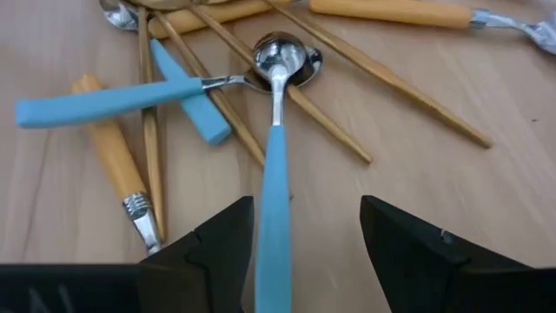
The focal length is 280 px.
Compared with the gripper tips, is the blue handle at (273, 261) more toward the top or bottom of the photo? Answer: Bottom
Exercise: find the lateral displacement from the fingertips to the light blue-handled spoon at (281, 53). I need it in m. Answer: left 0.010
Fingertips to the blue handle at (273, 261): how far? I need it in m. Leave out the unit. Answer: 0.028
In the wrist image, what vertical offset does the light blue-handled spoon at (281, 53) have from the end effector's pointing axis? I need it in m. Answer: up 0.055
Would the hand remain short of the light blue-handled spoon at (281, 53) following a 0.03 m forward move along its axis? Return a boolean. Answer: True
